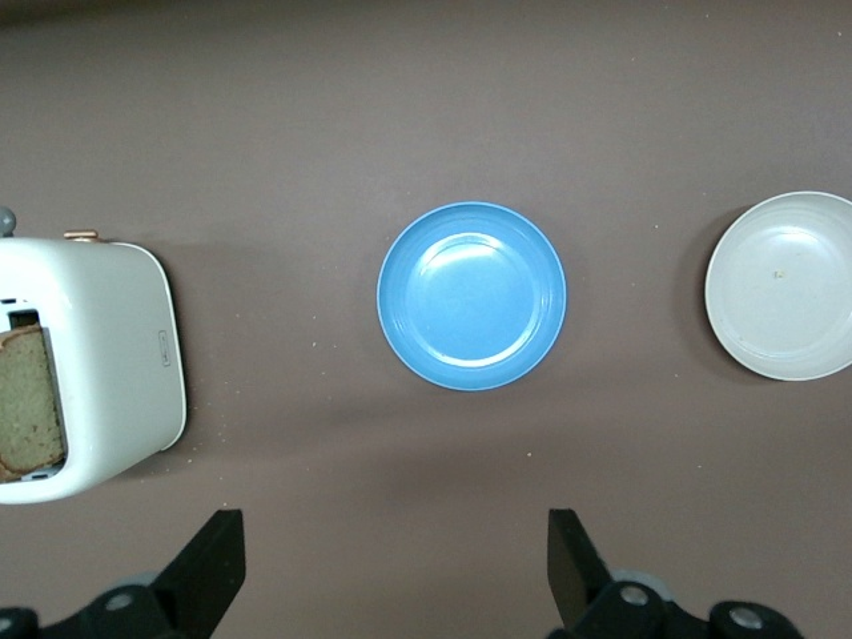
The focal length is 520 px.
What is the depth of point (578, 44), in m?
0.545
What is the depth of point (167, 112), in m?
0.558
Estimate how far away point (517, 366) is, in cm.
55.6
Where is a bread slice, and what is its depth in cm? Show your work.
Pixel: (31, 433)
Edge pixels: (32, 325), (32, 470)
Size in pixels = 470 - 325 = 145 px
Physical size ≈ 11.3 cm
Depth = focal length × physical size / size in pixels = 520 × 11.3 / 145 = 40.5 cm
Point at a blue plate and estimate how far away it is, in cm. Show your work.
Pixel: (471, 296)
Edge pixels: (387, 338), (555, 254)
Size in pixels = √((555 - 387)² + (338 - 254)²) = 188 px
Physical size ≈ 19.8 cm
Depth = focal length × physical size / size in pixels = 520 × 19.8 / 188 = 54.8 cm
